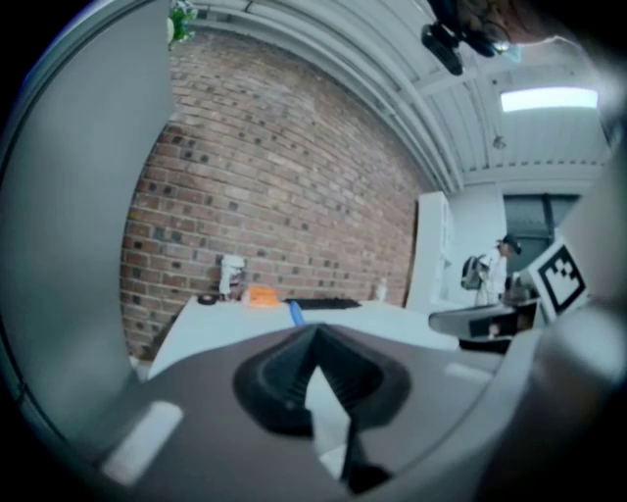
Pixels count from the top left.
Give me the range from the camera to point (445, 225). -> ~127.8 cm.
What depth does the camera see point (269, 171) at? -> ~63.9 cm.
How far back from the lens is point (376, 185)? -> ~106.1 cm.
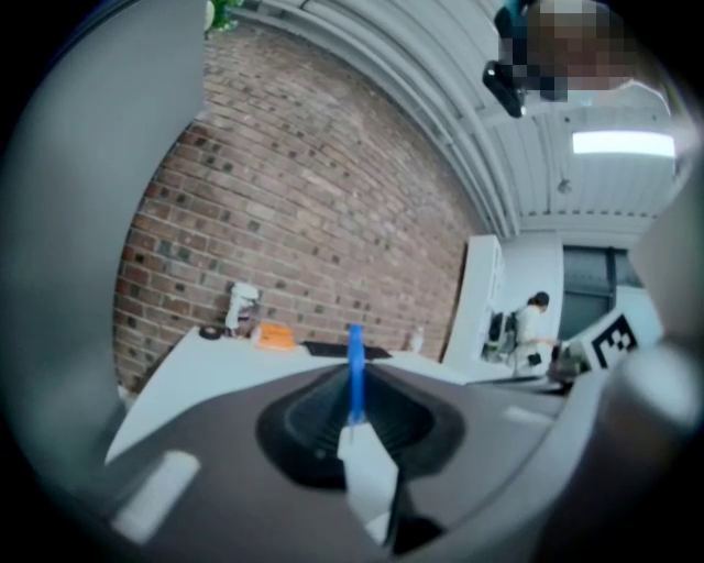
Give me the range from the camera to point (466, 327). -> ~127.2 cm.
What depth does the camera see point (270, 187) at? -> ~54.3 cm.
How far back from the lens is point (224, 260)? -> ~48.9 cm.
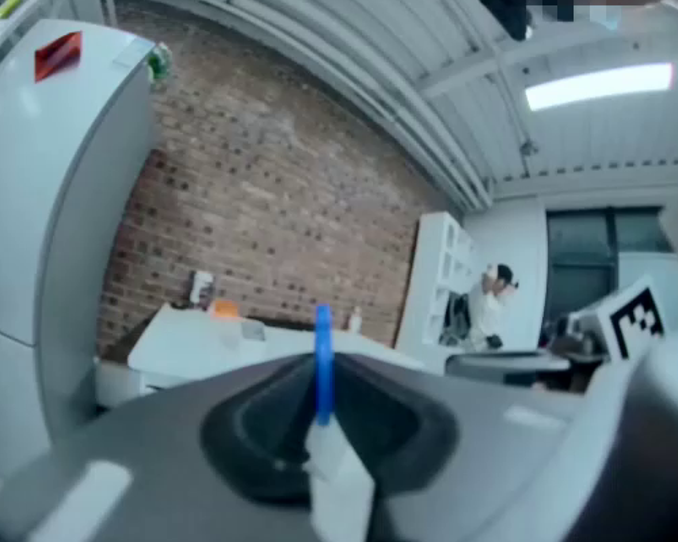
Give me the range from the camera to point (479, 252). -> ~248.4 cm.
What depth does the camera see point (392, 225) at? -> ~172.2 cm.
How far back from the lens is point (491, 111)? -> ~145.6 cm.
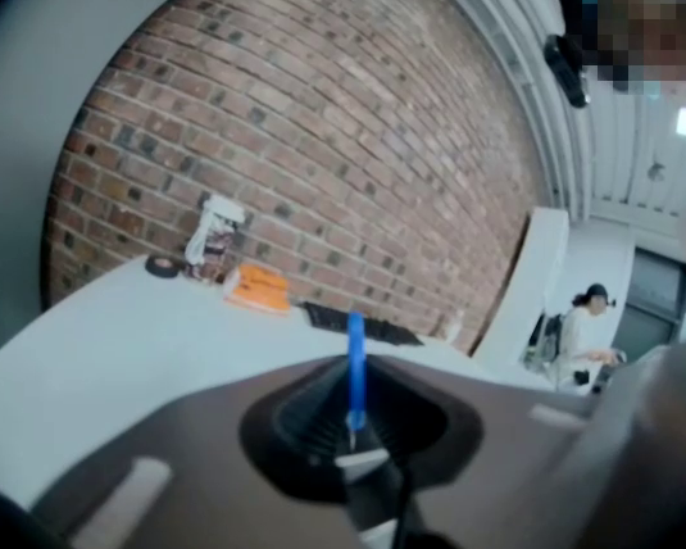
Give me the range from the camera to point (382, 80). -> ~41.8 cm.
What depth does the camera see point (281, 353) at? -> ~31.3 cm.
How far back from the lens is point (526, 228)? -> ~116.5 cm.
